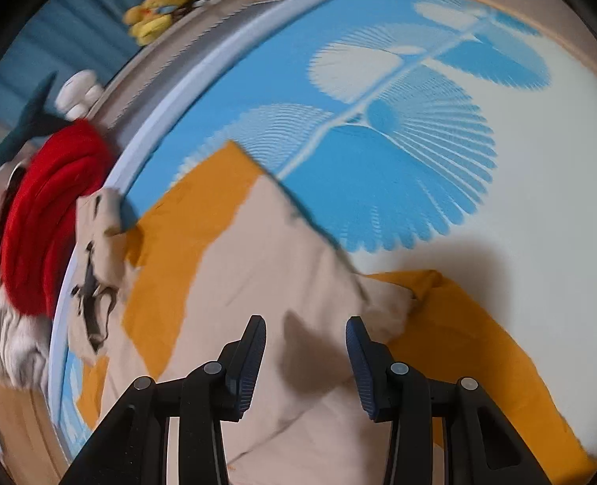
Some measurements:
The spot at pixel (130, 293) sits 0.227m from the camera.
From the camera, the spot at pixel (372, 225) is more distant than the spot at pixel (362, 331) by 0.083m.
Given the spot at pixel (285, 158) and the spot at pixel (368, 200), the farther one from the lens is the spot at pixel (285, 158).
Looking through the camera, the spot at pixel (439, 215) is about 0.162m away.
